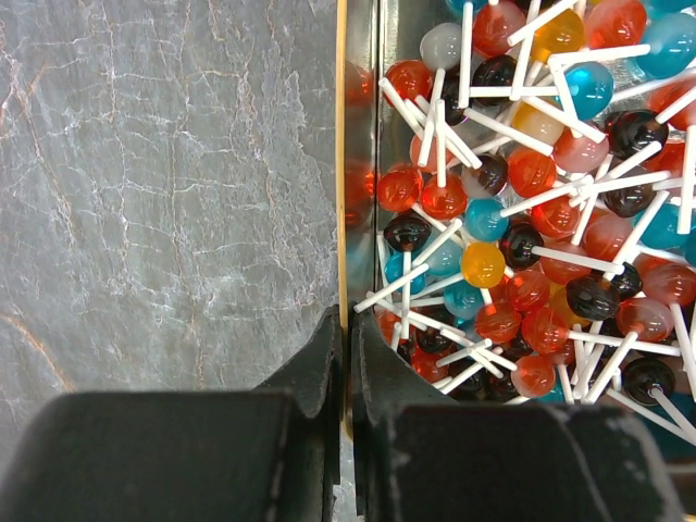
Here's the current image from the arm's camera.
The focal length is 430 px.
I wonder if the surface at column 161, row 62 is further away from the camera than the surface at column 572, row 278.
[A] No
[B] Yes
B
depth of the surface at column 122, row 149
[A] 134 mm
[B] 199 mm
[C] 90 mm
B
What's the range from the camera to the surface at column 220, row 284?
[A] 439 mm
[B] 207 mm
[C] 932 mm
B
